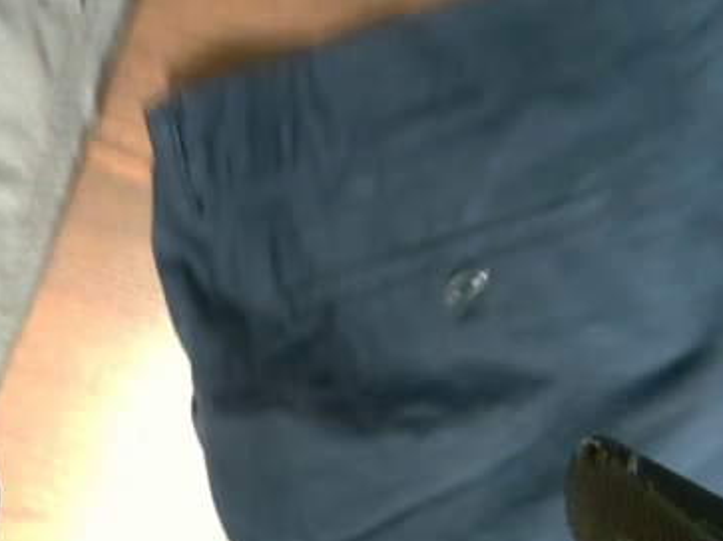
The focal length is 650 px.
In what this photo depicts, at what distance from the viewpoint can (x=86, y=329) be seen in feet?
0.957

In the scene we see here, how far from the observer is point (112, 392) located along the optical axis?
299mm

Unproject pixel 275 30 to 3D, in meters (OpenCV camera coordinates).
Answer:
(-0.036, -0.101, 0.265)

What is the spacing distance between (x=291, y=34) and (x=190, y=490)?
0.218 metres

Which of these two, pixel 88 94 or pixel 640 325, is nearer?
pixel 88 94

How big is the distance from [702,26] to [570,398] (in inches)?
6.42

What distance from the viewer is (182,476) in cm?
30.9

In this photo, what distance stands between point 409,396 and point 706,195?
0.493 feet

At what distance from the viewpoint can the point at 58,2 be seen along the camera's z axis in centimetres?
23.9

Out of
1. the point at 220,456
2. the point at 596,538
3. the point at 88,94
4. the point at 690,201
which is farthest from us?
the point at 220,456

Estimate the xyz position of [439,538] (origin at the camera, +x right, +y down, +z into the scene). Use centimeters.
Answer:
(3.5, 12.7, 31.8)

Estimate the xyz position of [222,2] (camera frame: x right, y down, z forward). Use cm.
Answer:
(-5.9, -11.2, 26.2)

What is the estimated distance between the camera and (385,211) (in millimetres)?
283

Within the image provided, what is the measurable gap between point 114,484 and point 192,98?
0.626 ft

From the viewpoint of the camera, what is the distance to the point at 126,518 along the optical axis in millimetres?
314

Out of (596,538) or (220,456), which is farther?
(220,456)

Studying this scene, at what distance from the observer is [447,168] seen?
0.279 m

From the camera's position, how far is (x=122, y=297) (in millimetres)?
289

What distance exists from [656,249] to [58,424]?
0.284 m

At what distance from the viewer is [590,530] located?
0.309 ft

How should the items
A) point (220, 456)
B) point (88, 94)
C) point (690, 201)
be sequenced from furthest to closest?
point (220, 456)
point (690, 201)
point (88, 94)

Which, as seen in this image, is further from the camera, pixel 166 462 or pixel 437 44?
pixel 166 462

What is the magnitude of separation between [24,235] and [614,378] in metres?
0.267
